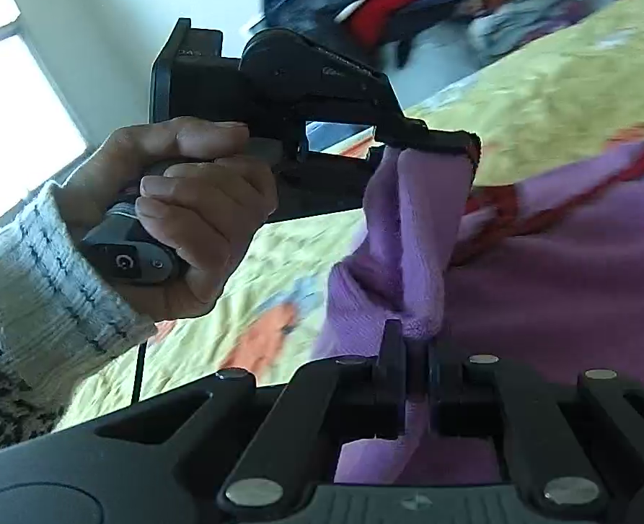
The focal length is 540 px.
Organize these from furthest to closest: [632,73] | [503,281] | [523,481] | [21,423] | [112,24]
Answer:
[112,24] → [632,73] → [503,281] → [21,423] → [523,481]

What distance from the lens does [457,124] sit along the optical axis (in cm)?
62.1

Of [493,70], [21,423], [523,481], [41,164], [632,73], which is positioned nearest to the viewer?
[523,481]

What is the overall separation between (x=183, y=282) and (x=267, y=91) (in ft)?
0.349

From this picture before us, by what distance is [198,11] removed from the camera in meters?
2.788

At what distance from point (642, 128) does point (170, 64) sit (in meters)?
0.326

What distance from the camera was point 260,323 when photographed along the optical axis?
0.509m

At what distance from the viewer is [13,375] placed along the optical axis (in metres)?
0.197

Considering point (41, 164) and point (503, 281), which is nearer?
point (503, 281)

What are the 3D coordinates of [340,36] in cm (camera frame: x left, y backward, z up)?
(-5.2, -202.6, 89.5)

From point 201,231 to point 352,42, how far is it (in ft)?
6.665

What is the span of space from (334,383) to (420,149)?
200 mm

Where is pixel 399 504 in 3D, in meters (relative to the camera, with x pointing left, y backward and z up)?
(-0.008, -0.058, -0.028)

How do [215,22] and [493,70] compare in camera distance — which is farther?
[215,22]

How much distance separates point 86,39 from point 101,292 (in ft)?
11.150

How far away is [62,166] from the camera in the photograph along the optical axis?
2.678 metres

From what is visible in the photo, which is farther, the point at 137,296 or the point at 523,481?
the point at 137,296

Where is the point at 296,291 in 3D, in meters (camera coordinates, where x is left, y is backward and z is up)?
(0.025, -0.521, -0.028)

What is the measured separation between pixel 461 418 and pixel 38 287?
18.5 cm

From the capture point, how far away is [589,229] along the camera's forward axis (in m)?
0.284

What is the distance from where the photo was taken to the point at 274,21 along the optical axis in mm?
2358

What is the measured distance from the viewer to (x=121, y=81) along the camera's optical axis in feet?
10.226

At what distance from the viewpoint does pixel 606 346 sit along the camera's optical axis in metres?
0.216
